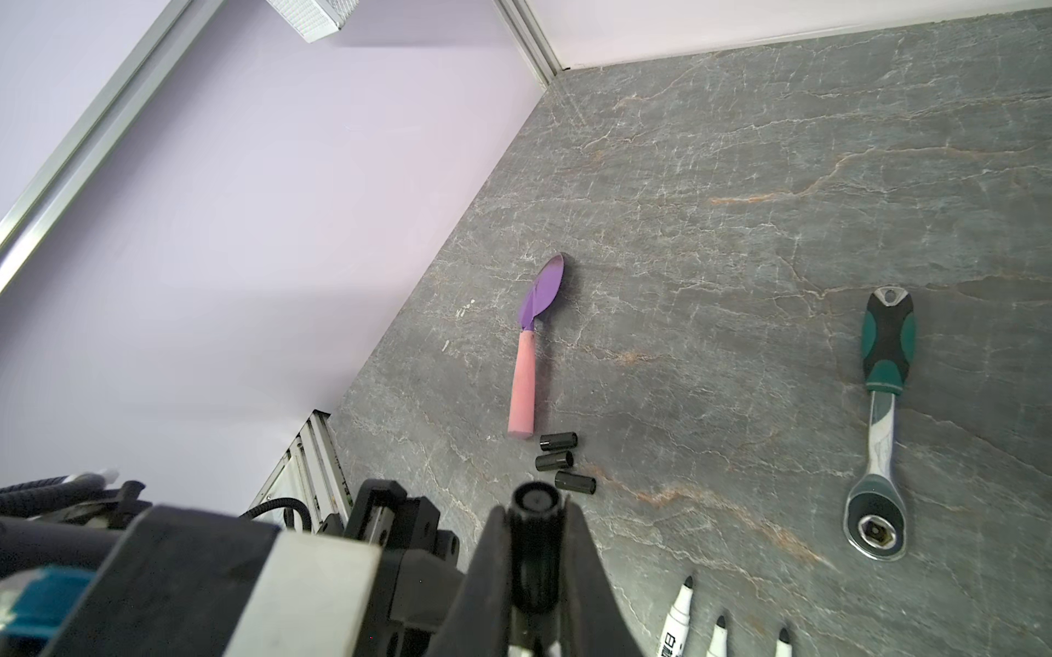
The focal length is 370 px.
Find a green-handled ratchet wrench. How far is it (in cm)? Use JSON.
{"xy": [874, 509], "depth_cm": 19.9}
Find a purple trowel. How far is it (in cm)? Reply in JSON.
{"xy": [542, 293], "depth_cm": 40.8}
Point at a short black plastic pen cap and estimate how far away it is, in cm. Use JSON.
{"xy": [556, 441], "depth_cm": 33.6}
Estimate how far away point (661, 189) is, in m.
0.403
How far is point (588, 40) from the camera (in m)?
0.582
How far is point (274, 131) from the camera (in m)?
0.481
